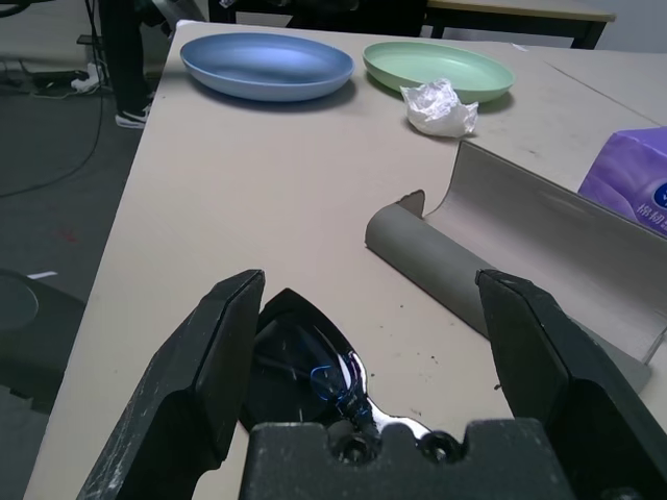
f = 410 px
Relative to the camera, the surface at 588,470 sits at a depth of 2.9 inches.
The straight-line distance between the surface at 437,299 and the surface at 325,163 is 6.4 inches.
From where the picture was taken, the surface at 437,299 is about 9.2 inches away.
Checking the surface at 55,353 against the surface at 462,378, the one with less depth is the surface at 462,378.
